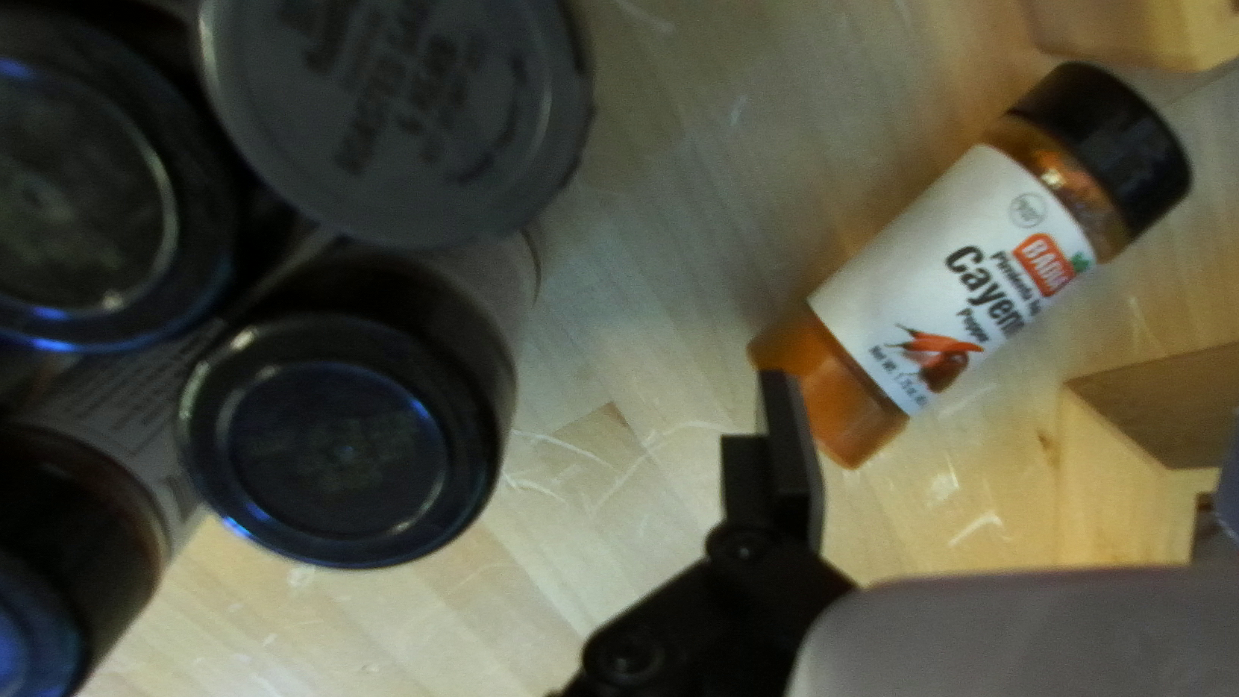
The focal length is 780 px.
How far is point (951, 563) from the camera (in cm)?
27.8
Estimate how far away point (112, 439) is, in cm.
13.7
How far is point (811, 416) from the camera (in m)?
0.196
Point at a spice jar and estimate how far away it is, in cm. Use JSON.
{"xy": [1071, 177], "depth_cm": 17.7}
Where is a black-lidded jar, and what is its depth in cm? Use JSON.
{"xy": [345, 407], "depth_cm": 10.7}
